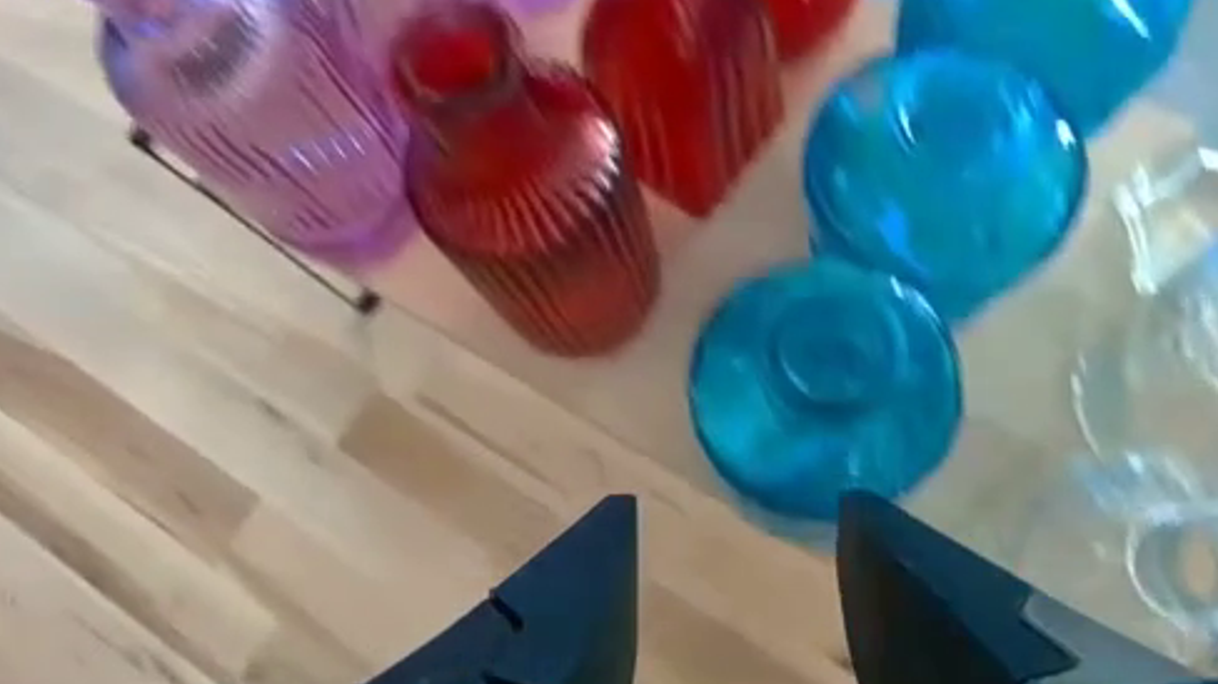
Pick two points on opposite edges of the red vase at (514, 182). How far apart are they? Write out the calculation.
Real size ≈ 5.3 cm
Opposite edges: (433, 239), (607, 117)
Size in the image = sqrt((607 - 433)^2 + (239 - 117)^2) = 213 px
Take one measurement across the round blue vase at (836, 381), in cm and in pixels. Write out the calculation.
Real size ≈ 6.2 cm
Opposite edges: (696, 433), (952, 340)
Size in the image = sqrt((952 - 696)^2 + (433 - 340)^2) = 272 px
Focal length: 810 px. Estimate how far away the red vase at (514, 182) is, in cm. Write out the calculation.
Distance = focal length * real size / size in the image = 810 * 5.3 / 213 = 20.2 cm
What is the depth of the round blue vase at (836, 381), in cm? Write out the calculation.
Distance = focal length * real size / size in the image = 810 * 6.2 / 272 = 18.5 cm
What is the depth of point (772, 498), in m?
0.185
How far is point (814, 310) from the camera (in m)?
0.181
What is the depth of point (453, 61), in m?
0.170
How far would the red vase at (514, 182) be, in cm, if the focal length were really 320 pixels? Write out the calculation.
Distance = focal length * real size / size in the image = 320 * 5.3 / 213 = 8.0 cm
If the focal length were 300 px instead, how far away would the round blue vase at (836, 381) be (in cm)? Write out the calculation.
Distance = focal length * real size / size in the image = 300 * 6.2 / 272 = 6.8 cm
